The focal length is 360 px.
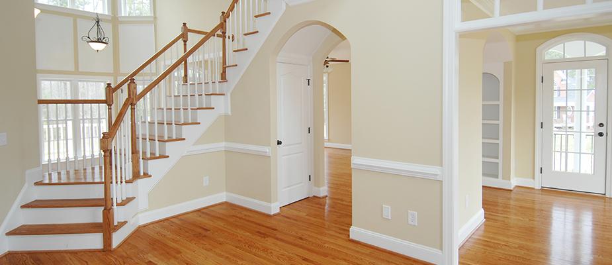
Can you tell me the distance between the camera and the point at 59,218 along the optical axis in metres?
3.87

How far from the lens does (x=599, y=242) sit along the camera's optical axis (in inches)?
148

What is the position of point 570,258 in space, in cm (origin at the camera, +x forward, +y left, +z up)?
(340, -250, -118)

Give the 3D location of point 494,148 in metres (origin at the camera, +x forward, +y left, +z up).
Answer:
(6.29, -3.29, -0.28)

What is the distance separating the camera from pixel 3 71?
11.9 ft

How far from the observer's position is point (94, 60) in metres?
7.88

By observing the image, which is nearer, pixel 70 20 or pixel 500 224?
pixel 500 224

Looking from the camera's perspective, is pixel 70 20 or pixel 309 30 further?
pixel 70 20

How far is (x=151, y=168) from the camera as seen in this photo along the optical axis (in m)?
4.43

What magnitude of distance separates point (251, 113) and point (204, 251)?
6.54 ft

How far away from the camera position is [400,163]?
3451 mm

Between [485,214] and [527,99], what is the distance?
8.42 ft

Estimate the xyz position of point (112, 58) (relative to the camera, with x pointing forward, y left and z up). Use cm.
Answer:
(812, 437, 166)

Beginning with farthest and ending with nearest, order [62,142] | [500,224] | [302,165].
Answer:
[62,142]
[302,165]
[500,224]

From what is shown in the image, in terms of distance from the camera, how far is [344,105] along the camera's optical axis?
11.2m

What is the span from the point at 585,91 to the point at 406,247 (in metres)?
4.36

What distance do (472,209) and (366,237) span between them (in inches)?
53.1

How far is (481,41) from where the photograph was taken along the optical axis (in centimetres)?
412

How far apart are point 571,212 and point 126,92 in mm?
8477

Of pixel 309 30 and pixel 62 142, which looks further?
pixel 62 142

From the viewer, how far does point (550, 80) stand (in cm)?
587

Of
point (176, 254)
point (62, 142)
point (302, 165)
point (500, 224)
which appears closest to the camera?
point (176, 254)

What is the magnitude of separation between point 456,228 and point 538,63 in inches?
165
